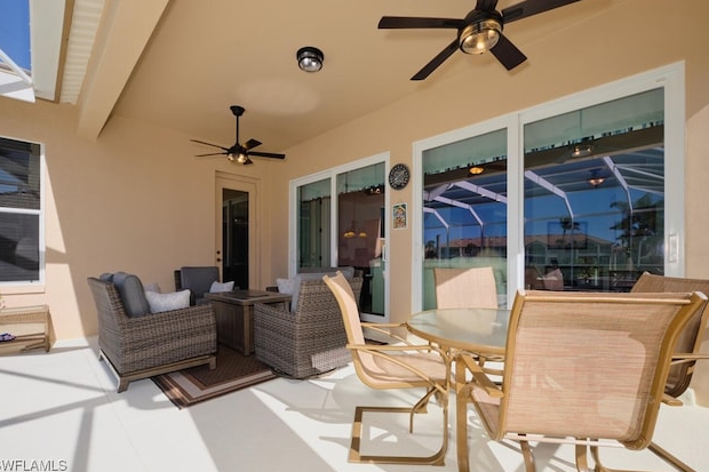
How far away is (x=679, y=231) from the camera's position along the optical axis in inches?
94.3

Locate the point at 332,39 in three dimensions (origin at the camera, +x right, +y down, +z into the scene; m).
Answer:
(-0.21, -1.84, 3.02)

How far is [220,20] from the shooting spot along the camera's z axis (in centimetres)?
275

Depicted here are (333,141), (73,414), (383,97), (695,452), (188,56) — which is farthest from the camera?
(333,141)

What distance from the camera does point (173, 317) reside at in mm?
2839

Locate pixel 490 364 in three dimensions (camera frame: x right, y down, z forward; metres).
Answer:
(1.41, 1.33, 3.37)

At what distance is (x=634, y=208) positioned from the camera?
265cm

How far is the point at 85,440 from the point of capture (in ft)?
6.44

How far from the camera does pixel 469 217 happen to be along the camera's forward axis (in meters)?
3.65

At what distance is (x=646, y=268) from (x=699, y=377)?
0.82 meters

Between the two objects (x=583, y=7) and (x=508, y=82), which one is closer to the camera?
(x=583, y=7)

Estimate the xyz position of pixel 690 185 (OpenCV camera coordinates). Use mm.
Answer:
(2440, -366, 2358)

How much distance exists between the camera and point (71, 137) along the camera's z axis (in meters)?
4.30

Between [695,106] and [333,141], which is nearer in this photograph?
[695,106]

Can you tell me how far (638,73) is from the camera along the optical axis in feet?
8.41

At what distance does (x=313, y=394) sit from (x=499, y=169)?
9.29 ft

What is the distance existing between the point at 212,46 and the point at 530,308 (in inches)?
137

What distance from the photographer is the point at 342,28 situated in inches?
113

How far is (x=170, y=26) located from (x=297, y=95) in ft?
5.14

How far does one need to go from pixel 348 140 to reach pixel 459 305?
3242 millimetres

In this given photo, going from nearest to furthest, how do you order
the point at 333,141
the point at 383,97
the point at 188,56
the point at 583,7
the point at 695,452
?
1. the point at 695,452
2. the point at 583,7
3. the point at 188,56
4. the point at 383,97
5. the point at 333,141

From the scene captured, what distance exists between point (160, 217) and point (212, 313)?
9.15 ft
